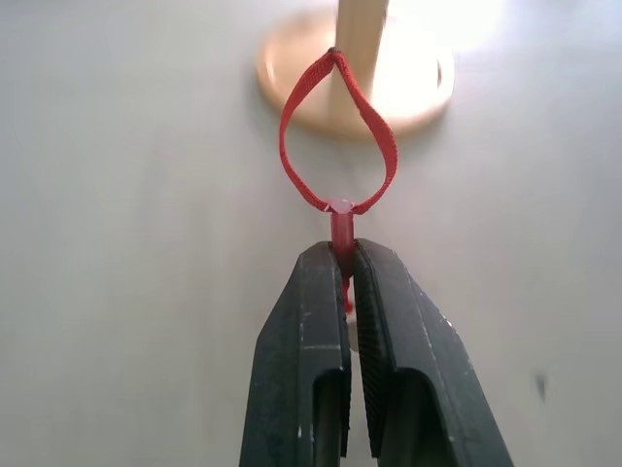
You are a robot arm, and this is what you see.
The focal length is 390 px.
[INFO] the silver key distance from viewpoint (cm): not found
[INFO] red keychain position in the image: (335, 146)
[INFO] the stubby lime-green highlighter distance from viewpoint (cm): can't see any stubby lime-green highlighter
